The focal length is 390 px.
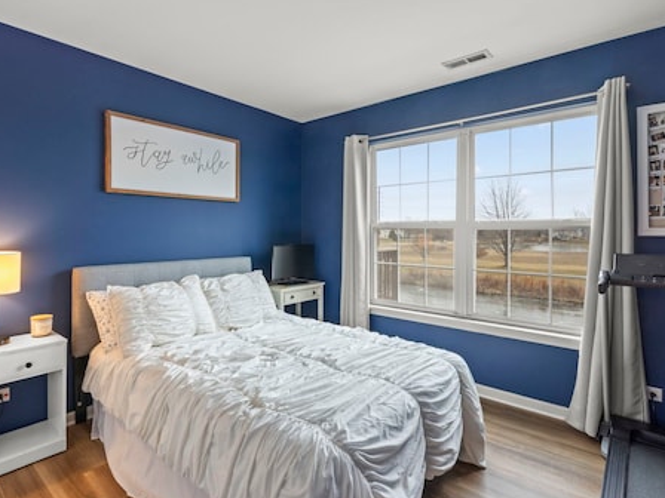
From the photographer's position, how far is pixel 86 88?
8.78 ft

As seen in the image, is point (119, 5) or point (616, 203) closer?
point (119, 5)

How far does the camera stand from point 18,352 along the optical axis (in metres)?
2.17

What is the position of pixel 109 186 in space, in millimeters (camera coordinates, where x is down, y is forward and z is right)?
(-470, 2810, -1652)

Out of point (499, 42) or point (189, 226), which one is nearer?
point (499, 42)

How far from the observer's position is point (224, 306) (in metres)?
2.94

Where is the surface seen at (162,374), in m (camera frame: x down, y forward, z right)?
(0.65, 2.04, -0.89)

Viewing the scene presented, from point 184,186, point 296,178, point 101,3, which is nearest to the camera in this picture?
point 101,3

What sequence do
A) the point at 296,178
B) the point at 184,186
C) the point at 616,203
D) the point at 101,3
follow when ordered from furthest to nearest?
the point at 296,178 → the point at 184,186 → the point at 616,203 → the point at 101,3

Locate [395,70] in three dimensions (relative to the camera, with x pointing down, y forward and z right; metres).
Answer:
(-1.42, 3.11, 0.49)

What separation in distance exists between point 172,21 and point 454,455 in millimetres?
2939

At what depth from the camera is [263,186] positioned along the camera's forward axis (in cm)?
404

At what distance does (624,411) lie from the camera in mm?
2643

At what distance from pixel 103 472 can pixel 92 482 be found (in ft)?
0.31

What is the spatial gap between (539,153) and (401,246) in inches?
54.5

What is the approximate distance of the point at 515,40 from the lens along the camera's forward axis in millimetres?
2645

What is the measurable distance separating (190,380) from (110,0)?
212 centimetres

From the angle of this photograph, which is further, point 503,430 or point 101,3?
point 503,430

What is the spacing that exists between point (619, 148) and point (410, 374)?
77.7 inches

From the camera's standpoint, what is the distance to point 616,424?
2537 mm

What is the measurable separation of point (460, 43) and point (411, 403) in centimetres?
232

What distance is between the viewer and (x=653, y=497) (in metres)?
1.97

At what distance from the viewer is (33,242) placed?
247 centimetres
